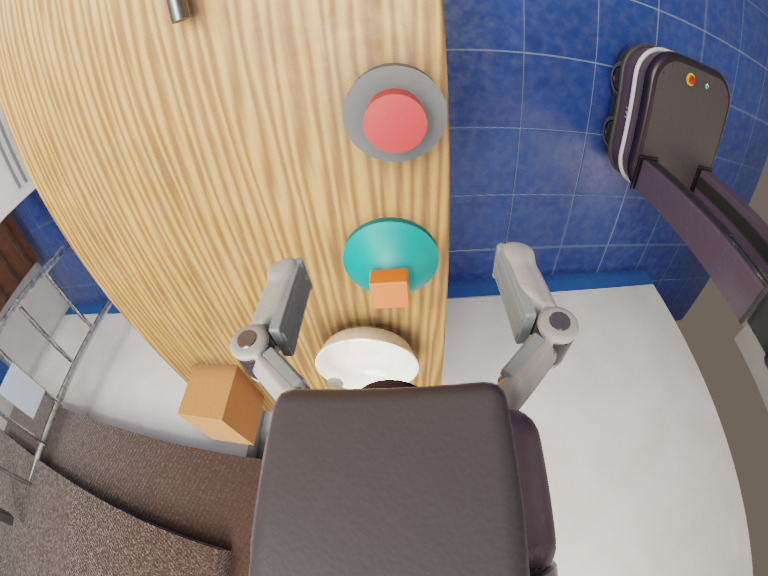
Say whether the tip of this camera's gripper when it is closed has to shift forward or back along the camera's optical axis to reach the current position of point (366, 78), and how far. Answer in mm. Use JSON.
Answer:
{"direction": "forward", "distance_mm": 132}

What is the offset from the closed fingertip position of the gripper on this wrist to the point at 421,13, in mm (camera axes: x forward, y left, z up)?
(105, -29, 245)

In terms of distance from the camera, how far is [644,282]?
146.4 centimetres

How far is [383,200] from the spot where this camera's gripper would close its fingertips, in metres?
0.276

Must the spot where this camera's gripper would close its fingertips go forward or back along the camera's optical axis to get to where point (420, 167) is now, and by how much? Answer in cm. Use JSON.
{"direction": "forward", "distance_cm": 22.6}

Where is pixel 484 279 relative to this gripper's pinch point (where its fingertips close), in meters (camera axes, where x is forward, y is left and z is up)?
(1.509, -0.514, 0.035)

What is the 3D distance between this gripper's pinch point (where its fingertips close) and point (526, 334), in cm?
5.2

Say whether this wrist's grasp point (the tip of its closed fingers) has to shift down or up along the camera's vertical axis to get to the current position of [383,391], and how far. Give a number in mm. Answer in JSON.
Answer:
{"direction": "down", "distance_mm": 22}

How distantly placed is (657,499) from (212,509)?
1.621 metres

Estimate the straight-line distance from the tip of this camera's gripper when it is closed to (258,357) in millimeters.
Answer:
60

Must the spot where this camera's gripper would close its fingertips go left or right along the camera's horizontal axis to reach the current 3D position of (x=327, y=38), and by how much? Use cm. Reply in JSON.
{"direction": "left", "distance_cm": 6.0}

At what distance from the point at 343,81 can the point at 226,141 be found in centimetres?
15.2

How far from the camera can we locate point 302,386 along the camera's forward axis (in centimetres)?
8.3

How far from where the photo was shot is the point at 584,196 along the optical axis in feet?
4.080

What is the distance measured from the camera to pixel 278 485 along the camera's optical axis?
0.032 m

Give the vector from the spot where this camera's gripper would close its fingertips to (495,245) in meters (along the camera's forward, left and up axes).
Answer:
(1.356, -0.524, 0.193)

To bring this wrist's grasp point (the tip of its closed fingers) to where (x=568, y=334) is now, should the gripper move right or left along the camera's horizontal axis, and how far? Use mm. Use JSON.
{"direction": "right", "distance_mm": 45}

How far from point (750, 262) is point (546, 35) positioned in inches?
37.43

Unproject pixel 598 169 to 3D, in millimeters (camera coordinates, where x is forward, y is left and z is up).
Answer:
(1139, -935, 516)

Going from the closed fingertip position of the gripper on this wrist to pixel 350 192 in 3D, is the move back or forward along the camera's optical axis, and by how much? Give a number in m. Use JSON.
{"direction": "forward", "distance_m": 0.252}
